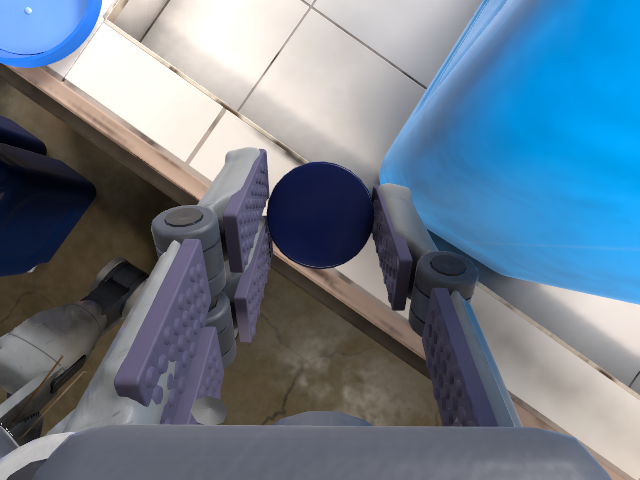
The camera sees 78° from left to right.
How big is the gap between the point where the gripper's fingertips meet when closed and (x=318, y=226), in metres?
0.009

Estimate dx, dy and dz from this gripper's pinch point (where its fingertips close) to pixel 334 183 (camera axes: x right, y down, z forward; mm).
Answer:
(5, -17, 7)

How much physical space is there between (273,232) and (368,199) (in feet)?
0.117

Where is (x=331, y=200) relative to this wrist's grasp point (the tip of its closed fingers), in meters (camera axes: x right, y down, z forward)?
(0.004, -0.011, 0.008)

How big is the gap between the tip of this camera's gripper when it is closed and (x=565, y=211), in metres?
0.091

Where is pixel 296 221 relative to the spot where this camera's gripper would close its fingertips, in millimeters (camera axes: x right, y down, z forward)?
(-9, -4, 9)

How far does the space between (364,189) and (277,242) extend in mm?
36

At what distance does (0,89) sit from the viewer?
3.801 ft

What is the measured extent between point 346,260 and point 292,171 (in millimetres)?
37

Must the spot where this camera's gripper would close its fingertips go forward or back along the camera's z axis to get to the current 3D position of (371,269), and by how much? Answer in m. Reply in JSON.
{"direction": "forward", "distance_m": 0.182}

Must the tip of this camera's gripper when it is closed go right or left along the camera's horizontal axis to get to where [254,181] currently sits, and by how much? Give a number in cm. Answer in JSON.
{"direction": "left", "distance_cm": 2.0}

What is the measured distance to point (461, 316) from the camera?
85mm

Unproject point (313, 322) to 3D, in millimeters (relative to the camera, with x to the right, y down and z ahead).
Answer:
(-19, 242, 1166)

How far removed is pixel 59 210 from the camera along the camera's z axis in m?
1.043

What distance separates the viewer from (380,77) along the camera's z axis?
1.190ft

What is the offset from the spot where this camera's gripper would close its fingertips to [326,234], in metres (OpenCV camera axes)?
(0.002, 0.001, 0.009)

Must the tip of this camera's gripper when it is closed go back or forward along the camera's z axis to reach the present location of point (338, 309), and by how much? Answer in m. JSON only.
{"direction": "forward", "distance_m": 0.193}

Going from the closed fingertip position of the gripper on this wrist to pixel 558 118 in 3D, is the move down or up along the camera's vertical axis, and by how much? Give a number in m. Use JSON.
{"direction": "up", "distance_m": 0.028}

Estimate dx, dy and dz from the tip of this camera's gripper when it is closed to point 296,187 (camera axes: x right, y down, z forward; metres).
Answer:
(-0.008, -0.015, 0.007)

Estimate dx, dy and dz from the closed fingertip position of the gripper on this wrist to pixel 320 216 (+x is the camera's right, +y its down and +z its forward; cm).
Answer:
(0.0, -0.5, 0.8)
